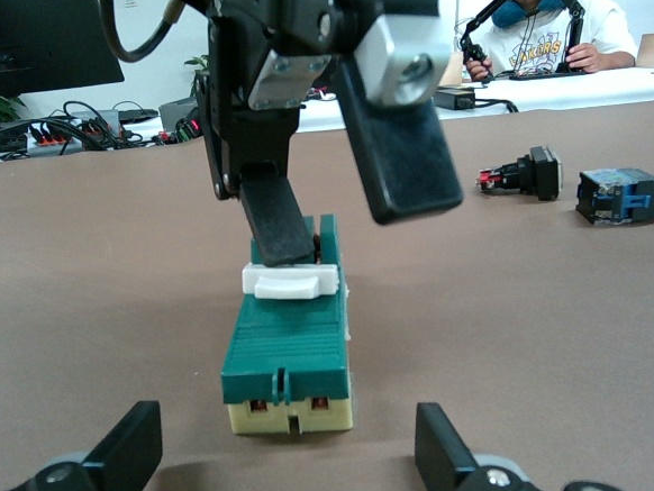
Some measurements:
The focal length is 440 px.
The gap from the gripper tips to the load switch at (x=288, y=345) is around 1.3 inches.
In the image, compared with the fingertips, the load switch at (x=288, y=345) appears higher.
